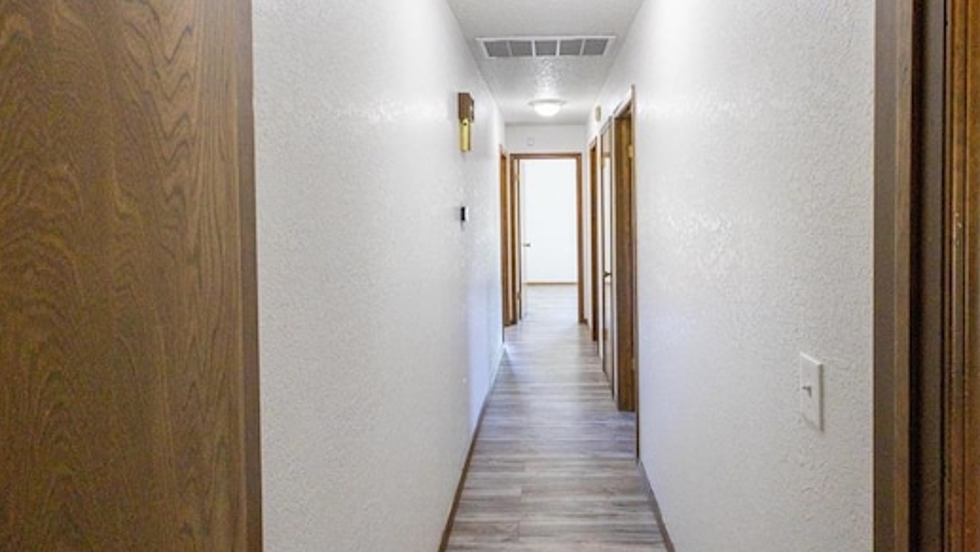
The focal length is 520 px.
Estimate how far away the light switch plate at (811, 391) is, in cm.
96.9
